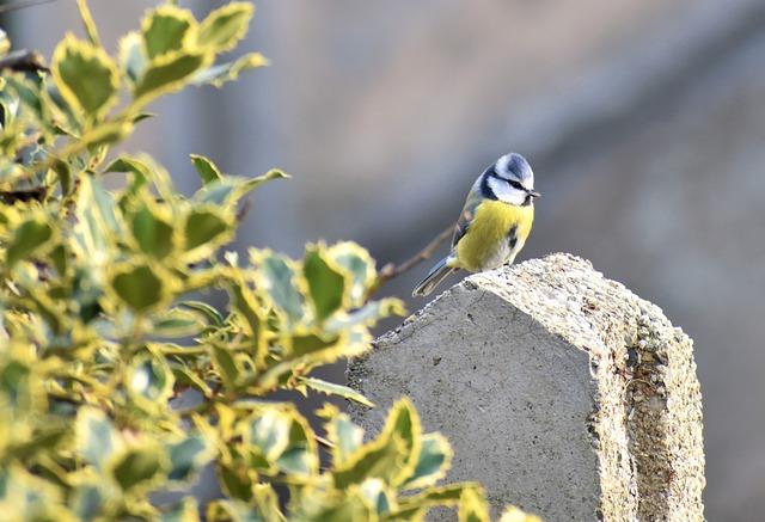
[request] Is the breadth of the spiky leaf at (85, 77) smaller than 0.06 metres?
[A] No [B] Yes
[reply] B
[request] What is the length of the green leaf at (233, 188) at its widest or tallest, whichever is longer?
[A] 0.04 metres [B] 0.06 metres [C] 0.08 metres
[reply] B
